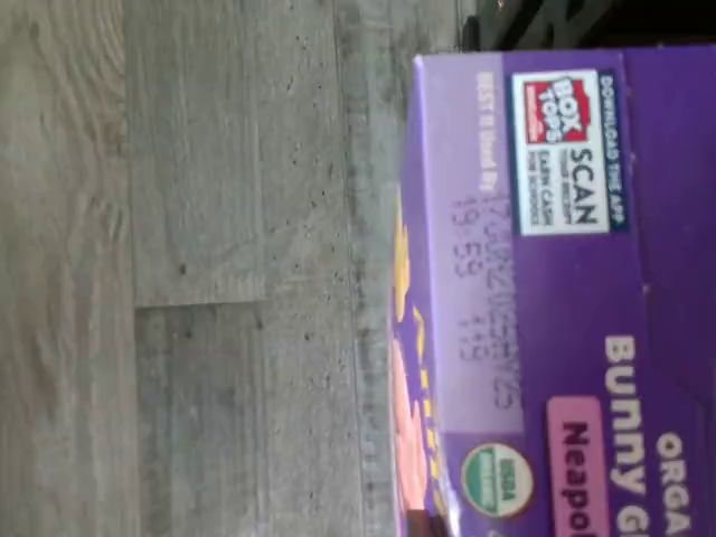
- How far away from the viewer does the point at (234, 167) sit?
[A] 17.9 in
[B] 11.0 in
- A
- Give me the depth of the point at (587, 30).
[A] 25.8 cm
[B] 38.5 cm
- A
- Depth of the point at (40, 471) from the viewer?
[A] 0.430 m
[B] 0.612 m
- A
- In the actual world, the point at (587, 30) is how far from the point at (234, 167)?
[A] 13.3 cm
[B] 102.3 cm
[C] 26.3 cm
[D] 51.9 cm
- C
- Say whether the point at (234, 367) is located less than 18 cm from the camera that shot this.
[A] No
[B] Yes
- A
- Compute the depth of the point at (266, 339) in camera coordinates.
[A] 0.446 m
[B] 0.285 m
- A
